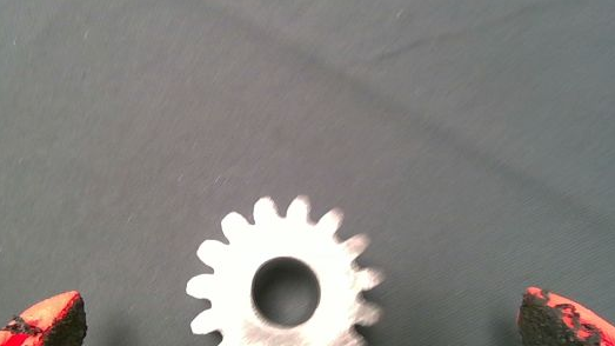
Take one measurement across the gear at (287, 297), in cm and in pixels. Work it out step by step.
Actual size ≈ 3.6 cm
Opposite edges: (213, 268), (357, 324)
Size in pixels = √((357 - 213)² + (324 - 268)²) = 155 px
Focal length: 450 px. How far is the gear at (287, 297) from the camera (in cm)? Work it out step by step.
Distance = focal length · actual size / size in pixels = 450 · 3.6 / 155 = 10.5 cm
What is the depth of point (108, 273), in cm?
12.7
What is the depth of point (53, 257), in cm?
12.8
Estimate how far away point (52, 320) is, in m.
0.083
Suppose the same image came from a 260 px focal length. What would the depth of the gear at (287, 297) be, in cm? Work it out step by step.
Distance = focal length · actual size / size in pixels = 260 · 3.6 / 155 = 6.0 cm
